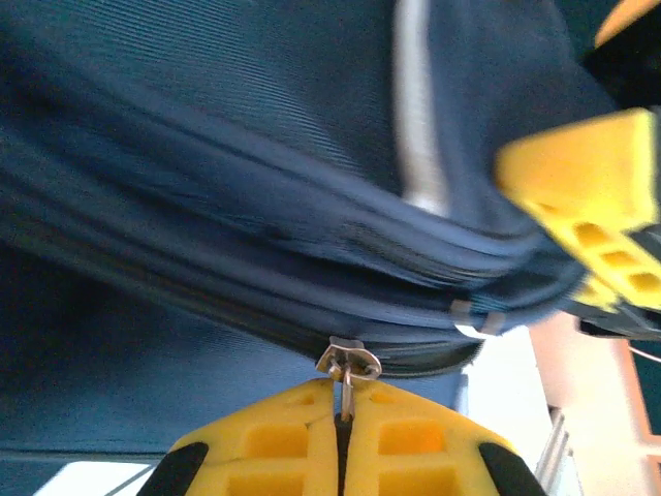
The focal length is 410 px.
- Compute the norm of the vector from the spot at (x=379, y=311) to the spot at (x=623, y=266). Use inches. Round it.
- Best guess: 3 inches.
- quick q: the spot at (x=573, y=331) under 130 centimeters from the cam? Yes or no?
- Yes
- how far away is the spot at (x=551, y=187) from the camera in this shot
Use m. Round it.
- It's roughly 0.11 meters from the lens.
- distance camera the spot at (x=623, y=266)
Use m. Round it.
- About 0.12 meters from the camera.
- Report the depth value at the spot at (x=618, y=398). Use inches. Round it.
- Its depth is about 24 inches.
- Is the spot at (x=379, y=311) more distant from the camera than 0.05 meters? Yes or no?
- Yes
